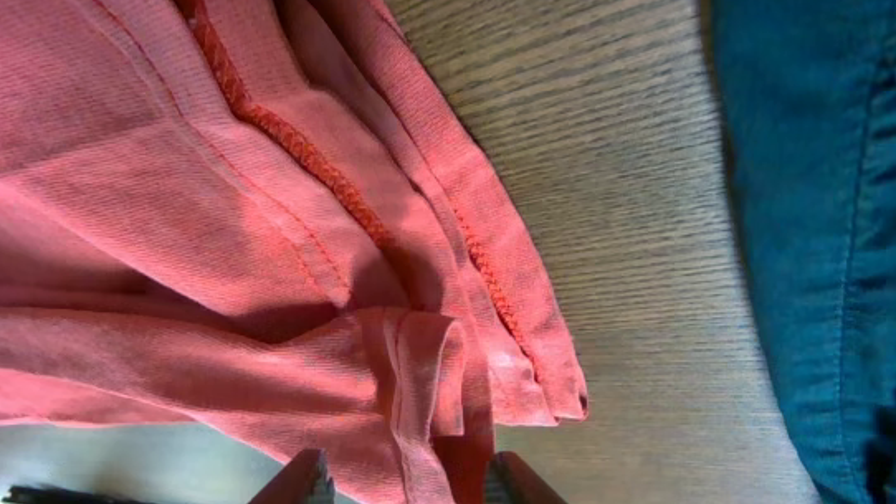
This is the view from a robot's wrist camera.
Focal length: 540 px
- up/down move to align with the navy garment at (827,48) (tool frame): 7.0cm up
- gripper approach distance the navy garment at (827,48): 1.0cm
- TCP lateral offset to the navy garment at (827,48): 5.9cm to the right
